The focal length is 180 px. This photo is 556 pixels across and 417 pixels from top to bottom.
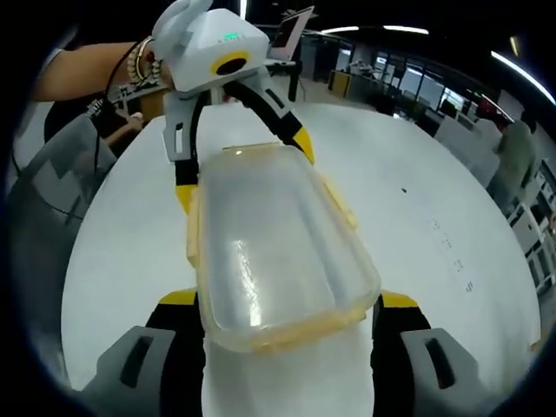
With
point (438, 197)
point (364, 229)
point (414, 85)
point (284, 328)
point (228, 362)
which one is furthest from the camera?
point (414, 85)

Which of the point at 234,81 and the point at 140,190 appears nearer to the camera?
the point at 234,81

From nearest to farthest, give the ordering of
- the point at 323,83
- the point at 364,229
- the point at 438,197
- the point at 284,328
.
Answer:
the point at 284,328, the point at 364,229, the point at 438,197, the point at 323,83

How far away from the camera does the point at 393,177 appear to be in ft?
0.997

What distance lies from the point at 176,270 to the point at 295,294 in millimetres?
137

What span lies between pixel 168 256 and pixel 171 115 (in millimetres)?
142

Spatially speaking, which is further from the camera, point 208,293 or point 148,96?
point 148,96

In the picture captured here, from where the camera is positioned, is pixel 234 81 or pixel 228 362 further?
pixel 234 81

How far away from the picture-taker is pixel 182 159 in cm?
13.7

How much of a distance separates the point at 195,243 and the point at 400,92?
17.825 feet

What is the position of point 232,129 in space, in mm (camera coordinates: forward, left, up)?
(371, 119, 182)

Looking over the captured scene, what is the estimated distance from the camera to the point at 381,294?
0.092 metres

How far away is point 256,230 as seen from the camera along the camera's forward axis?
114 millimetres

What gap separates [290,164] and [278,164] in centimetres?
1.1

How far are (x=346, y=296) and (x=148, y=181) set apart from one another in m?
0.315

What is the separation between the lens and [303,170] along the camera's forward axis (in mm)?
152

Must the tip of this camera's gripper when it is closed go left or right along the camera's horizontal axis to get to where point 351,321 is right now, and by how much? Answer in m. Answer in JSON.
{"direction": "right", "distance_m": 0.023}

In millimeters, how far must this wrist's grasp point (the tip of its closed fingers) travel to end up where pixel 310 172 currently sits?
91

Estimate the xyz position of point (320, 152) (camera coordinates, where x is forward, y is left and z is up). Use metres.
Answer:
(0.327, -0.065, 0.110)

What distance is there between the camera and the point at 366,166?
0.315 m

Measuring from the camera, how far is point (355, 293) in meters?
0.087

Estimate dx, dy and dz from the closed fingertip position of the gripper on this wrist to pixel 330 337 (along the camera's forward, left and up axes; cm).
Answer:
(0.2, -2.8, -5.5)

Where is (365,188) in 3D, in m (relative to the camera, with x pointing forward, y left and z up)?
(0.269, -0.125, 0.037)

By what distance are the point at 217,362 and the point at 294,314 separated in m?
0.100

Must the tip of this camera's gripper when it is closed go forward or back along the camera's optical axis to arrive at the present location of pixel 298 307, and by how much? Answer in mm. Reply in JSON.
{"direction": "back", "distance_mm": 45}

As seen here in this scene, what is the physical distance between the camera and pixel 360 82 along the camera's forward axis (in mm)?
3628

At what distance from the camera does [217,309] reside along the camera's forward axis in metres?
0.078
